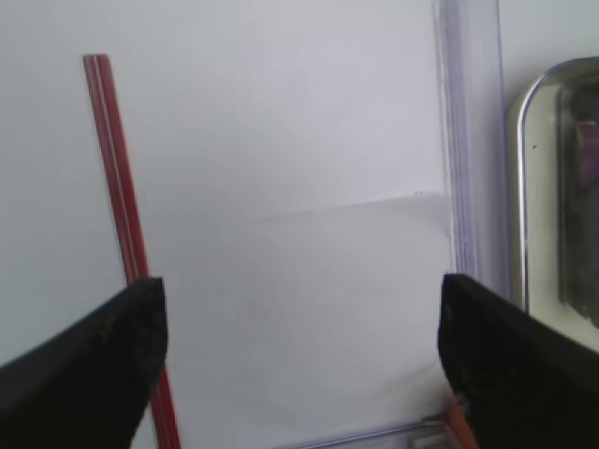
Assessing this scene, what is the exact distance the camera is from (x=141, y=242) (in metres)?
0.220

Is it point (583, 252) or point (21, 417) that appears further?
point (583, 252)

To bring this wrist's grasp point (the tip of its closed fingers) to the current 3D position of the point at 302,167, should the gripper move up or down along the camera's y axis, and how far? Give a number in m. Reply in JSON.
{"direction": "up", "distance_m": 0.045}

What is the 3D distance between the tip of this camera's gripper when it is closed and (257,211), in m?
0.109

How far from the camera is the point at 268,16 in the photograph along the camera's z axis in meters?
0.210

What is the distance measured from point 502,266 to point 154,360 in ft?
0.643

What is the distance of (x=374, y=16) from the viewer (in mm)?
216

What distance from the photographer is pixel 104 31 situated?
20.2 centimetres

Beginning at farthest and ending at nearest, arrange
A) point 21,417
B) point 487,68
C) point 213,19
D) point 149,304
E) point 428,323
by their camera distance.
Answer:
1. point 428,323
2. point 487,68
3. point 213,19
4. point 149,304
5. point 21,417

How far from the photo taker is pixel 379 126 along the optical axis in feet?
0.740

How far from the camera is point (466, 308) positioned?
0.340 ft

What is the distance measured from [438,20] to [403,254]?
0.382 feet

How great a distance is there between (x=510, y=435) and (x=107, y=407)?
0.077 metres

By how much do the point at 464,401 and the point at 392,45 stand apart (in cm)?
16.5

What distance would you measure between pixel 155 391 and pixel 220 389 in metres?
0.032

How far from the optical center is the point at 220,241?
225 mm

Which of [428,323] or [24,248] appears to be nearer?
[24,248]

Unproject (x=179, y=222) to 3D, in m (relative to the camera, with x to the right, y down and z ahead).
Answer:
(-0.058, 0.009, 0.221)

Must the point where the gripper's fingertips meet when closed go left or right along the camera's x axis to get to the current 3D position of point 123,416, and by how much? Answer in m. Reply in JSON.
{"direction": "left", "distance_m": 0.038}

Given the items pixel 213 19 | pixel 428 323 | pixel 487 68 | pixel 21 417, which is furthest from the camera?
pixel 428 323

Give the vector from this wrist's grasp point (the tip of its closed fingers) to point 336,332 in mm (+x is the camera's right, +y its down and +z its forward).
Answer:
(18, 41, 121)

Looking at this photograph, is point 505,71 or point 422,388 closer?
point 505,71

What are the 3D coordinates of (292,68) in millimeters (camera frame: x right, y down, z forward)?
(-4, -63, 215)

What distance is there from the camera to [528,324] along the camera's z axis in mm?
90

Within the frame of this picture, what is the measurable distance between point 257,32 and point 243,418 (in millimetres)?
195

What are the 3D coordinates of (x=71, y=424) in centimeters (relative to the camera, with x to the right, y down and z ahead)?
(-3.7, 3.6, 7.5)

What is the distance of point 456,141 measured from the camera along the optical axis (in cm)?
23.2
